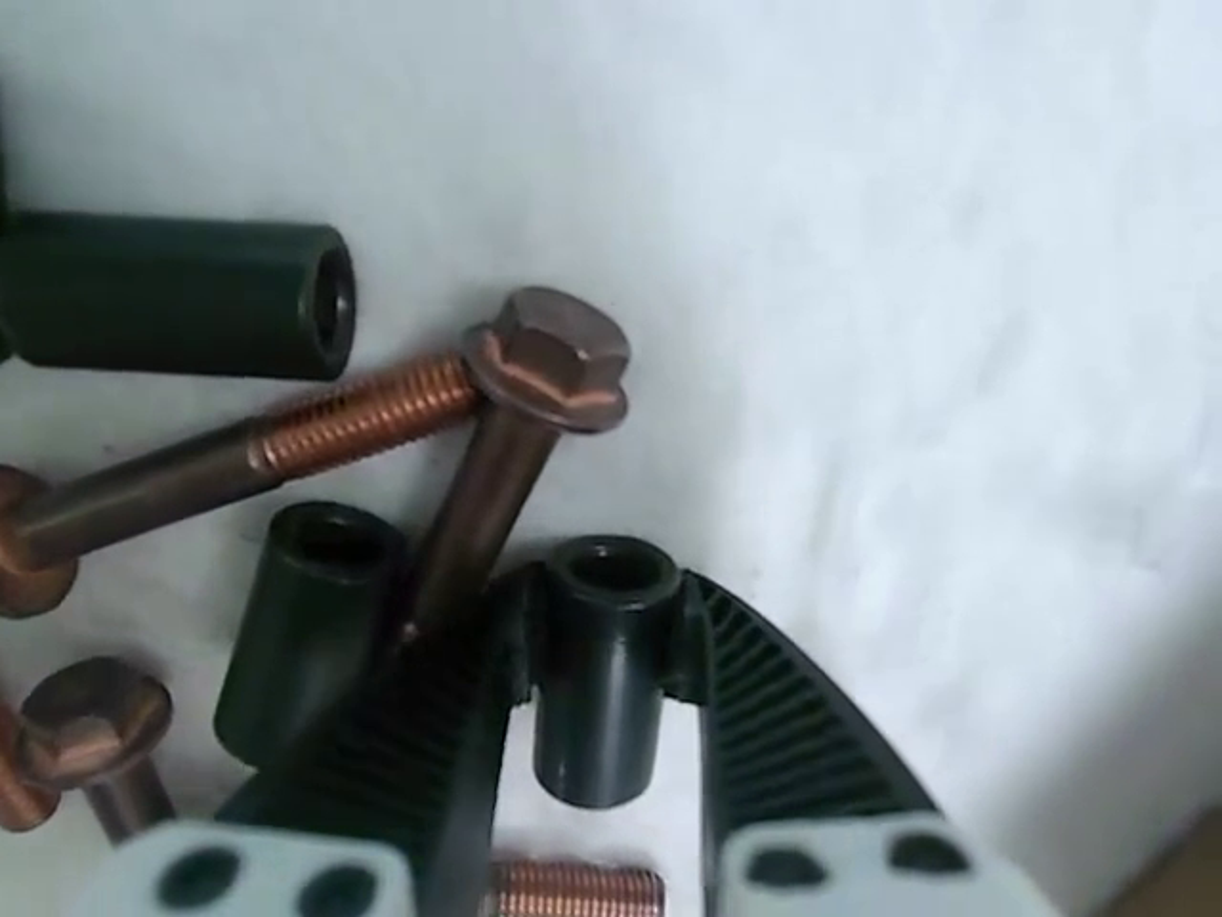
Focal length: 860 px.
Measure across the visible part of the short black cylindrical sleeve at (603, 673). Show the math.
Real size ≈ 4.1 cm
Opposite edges: (590, 806), (617, 538)
Size in the image = √((617 - 590)² + (806 - 538)²) = 269 px
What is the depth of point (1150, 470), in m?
0.114
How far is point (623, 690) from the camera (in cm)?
11.8
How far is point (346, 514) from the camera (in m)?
0.118
